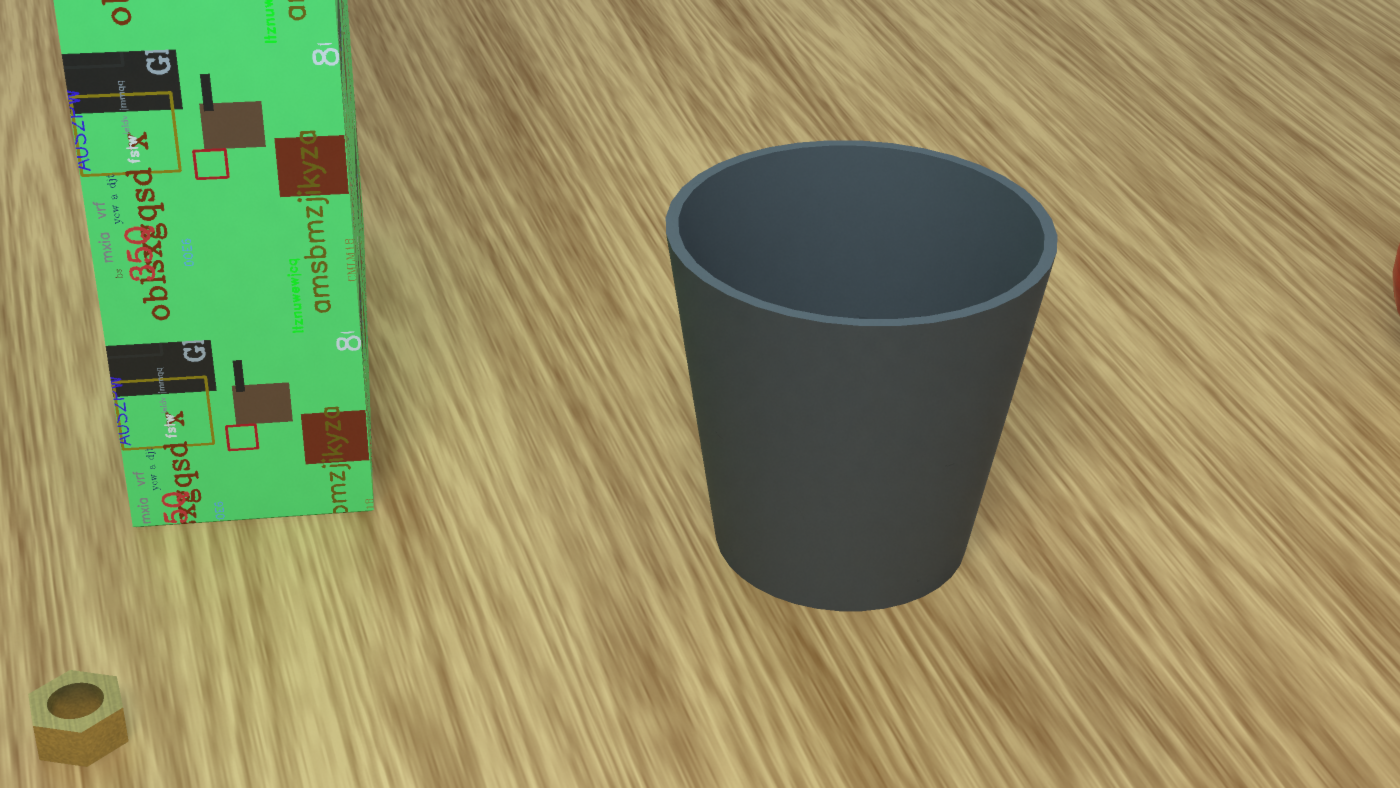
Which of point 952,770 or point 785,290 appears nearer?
point 952,770

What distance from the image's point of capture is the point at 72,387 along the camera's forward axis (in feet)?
1.99

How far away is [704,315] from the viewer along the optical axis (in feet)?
1.61

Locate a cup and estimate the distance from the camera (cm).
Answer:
[853,404], 48.3 cm

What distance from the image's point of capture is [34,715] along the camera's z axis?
47.4 cm

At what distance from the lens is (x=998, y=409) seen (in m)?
0.51

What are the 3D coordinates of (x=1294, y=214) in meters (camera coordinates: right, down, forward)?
(0.193, -0.058, 0.706)

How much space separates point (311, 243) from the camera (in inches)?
20.22

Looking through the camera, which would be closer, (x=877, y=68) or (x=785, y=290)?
(x=785, y=290)

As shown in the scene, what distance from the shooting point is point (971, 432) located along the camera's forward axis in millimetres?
501

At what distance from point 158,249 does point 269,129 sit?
0.04 metres

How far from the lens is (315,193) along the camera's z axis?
50.7 cm

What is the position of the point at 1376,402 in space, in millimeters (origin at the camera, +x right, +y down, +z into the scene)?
(190, 2, 611)

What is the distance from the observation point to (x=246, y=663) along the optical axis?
50.6cm

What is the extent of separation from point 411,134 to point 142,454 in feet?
0.77

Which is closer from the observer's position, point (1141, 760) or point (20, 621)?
point (1141, 760)

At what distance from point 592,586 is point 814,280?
0.10 metres

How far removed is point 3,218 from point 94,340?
86 millimetres
